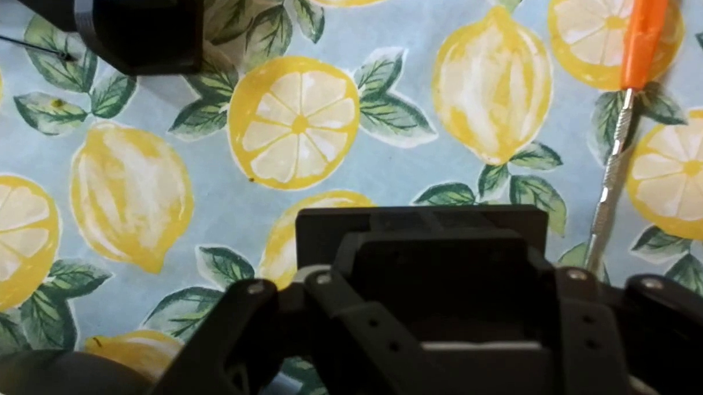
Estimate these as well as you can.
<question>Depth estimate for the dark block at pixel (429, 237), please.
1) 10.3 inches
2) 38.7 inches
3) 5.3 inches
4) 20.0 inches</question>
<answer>3</answer>
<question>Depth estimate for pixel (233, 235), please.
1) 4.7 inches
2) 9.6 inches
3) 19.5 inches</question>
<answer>2</answer>
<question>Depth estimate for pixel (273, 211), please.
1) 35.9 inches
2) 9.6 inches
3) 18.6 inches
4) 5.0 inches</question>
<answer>2</answer>
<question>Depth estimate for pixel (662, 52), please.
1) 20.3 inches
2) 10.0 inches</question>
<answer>2</answer>
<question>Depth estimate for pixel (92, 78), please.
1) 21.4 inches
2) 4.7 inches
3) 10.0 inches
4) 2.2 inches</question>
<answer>3</answer>
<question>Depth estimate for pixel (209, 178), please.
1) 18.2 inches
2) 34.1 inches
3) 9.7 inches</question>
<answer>3</answer>
